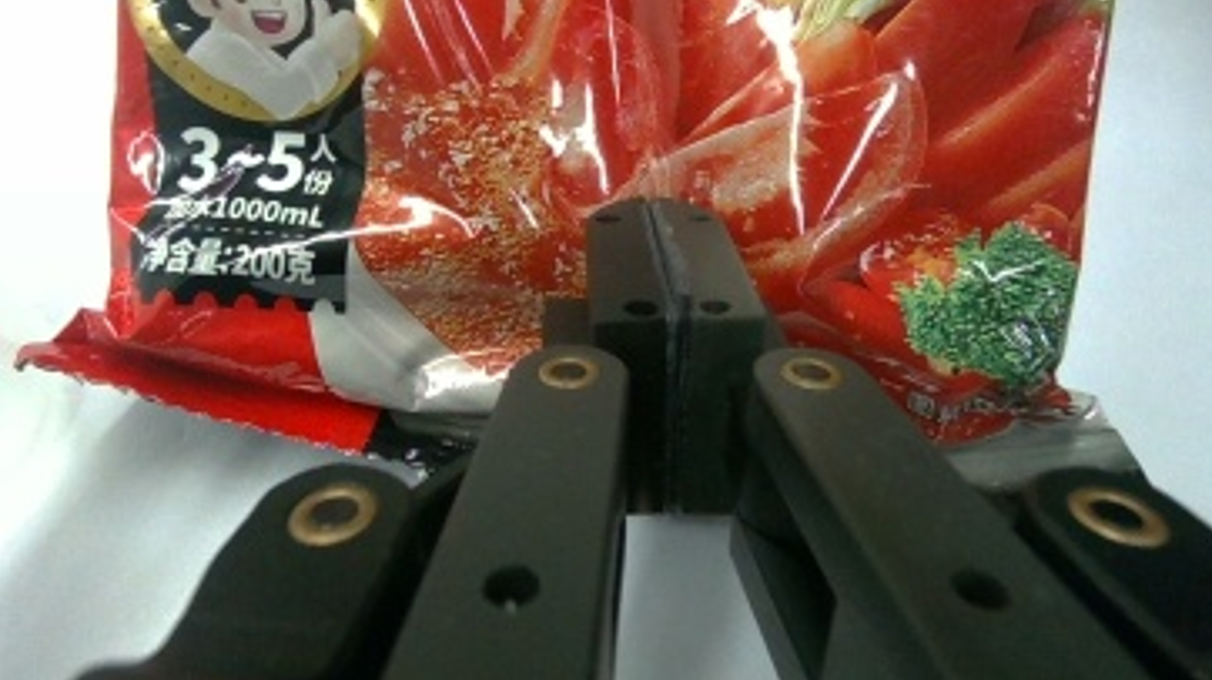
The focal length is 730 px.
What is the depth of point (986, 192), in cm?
9.3
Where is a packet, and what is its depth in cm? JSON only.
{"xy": [440, 61], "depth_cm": 9.3}
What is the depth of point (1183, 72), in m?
0.148
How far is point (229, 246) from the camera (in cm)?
9.2
